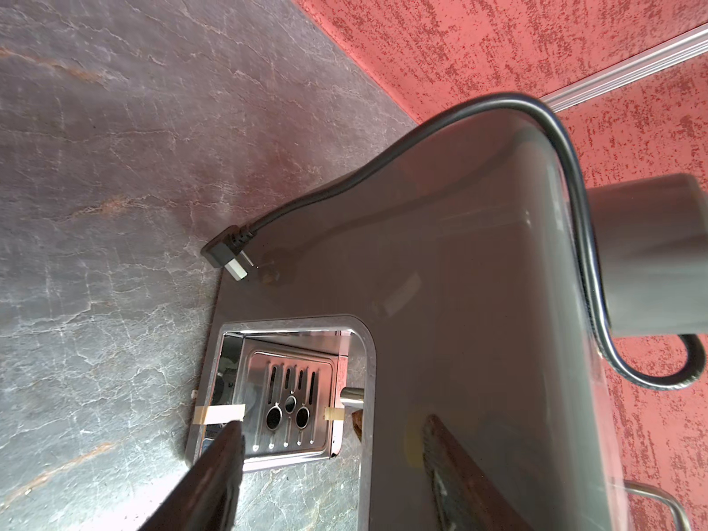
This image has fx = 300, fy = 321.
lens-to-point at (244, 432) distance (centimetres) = 25.2
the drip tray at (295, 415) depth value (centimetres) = 29.5
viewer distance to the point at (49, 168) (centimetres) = 19.8
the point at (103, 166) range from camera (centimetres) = 22.4
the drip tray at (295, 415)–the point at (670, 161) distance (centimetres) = 80.9
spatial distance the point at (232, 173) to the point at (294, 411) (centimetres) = 24.2
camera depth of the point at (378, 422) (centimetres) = 13.8
